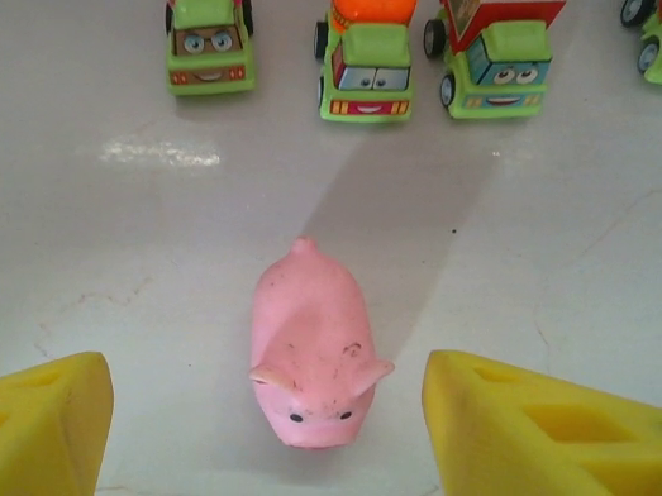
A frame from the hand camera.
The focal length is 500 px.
Distance from the jaw tips to the pink pig at (310, 359) along the approach axis? Answer in centimetres.
Around 1.6 centimetres forward.
Relative to my gripper, is the pink pig at (310, 359) on the left or the right?
It's right for the pink pig at (310, 359).
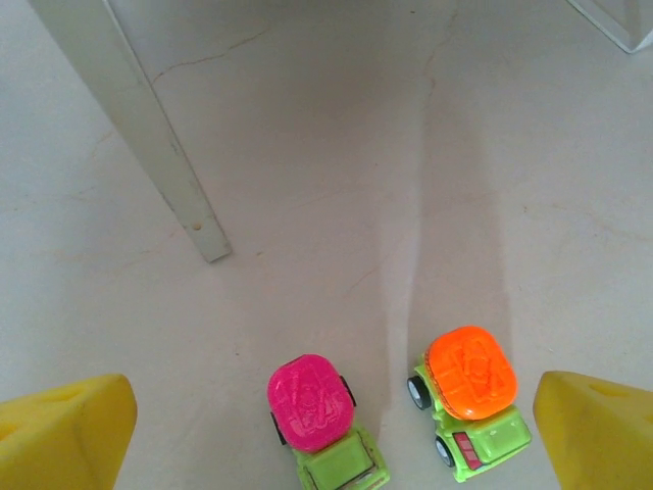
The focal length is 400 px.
Distance from the jaw tips to the pink-topped truck at (312, 403) along the approach axis? Answer in centimetres.
Around 2.5 centimetres forward.
Relative to my gripper, is the orange-topped truck at (471, 377) on the left or the right?
It's right for the orange-topped truck at (471, 377).
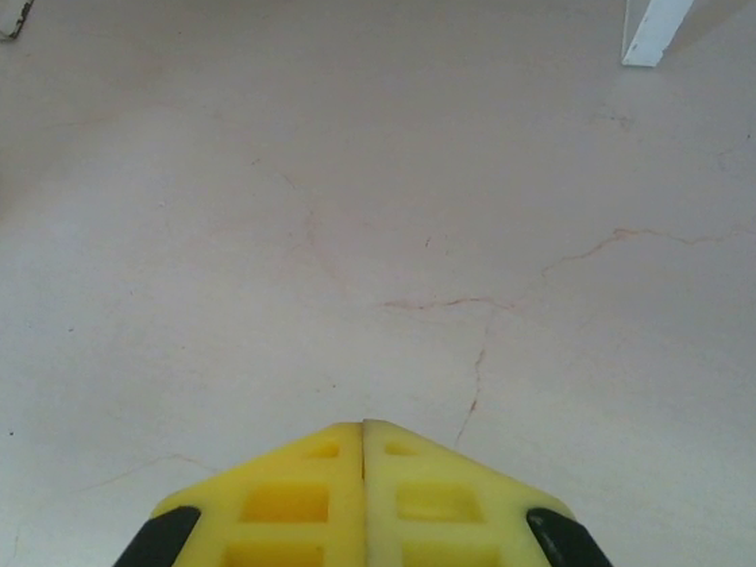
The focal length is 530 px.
Distance from the jaw tips to the white shelf leg at (663, 4) along the approach axis? Answer in centimetres.
Around 11.2 centimetres forward.
Relative to my gripper, is the white shelf leg at (663, 4) on the left or the right?
It's right for the white shelf leg at (663, 4).
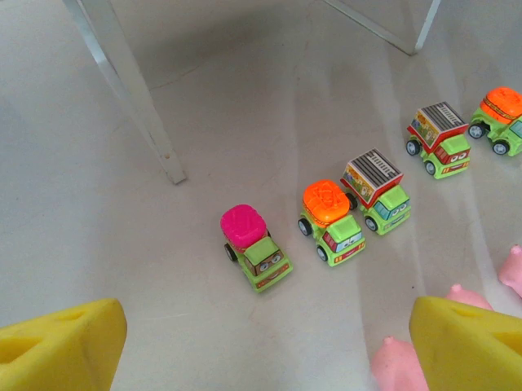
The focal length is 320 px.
Distance from the jaw tips to the orange-topped truck at (330, 220) along the approach axis? Answer in centimetres.
Around 10.6 centimetres forward.
Relative to my gripper, is the thin white shelf leg on the left or the right?
It's left for the thin white shelf leg.
